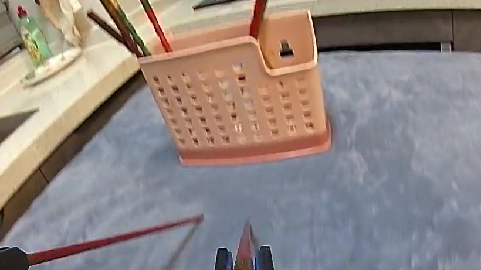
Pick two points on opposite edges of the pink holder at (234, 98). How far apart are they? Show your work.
Actual size ≈ 16.1 cm
Edges: (223, 25), (246, 163)
Size in pixels = √((246 − 223)² + (163 − 25)²) = 140 px
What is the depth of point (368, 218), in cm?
31.1
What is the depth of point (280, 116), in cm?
38.0
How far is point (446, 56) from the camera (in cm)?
50.4
